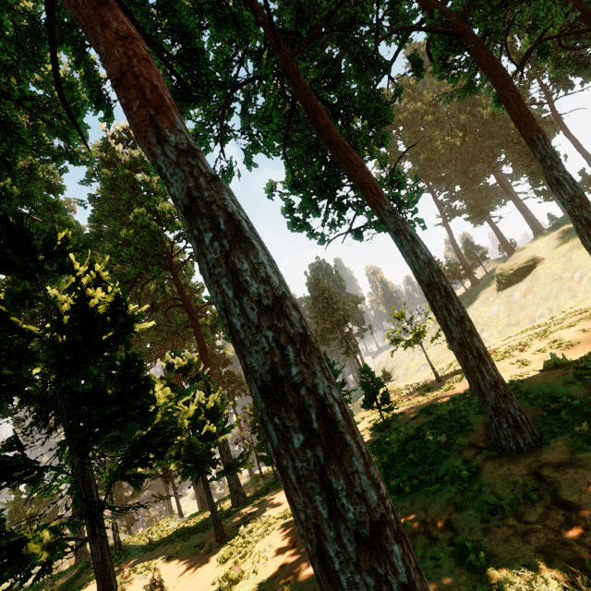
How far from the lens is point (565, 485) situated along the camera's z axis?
5781 mm

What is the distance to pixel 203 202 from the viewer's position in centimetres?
214

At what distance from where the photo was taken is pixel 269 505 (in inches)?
594

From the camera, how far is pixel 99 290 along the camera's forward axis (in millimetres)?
7227

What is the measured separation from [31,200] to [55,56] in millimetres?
20394

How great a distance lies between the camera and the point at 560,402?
824 cm

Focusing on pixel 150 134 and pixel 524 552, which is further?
pixel 524 552

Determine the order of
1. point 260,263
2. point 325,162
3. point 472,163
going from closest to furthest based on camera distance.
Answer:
1. point 260,263
2. point 325,162
3. point 472,163

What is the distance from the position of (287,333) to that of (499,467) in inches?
321

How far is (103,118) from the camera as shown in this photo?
27.2 feet

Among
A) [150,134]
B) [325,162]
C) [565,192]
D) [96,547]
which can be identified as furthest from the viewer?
[325,162]

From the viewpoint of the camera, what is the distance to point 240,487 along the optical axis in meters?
19.3

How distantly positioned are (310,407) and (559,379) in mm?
11350

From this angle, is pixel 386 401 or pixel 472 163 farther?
pixel 472 163

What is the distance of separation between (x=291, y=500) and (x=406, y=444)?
1007 centimetres

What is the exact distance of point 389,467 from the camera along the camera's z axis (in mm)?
9492

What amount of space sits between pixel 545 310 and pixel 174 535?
38396mm

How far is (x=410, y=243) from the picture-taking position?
836 cm

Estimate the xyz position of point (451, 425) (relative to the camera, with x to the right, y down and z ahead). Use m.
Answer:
(5.05, 4.21, 9.59)

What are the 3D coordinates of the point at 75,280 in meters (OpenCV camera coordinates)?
(-5.95, -0.41, 7.98)

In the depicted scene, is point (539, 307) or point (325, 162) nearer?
point (325, 162)

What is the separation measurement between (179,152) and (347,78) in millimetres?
15646

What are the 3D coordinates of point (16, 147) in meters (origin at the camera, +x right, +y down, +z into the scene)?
(-11.84, -6.28, 12.52)
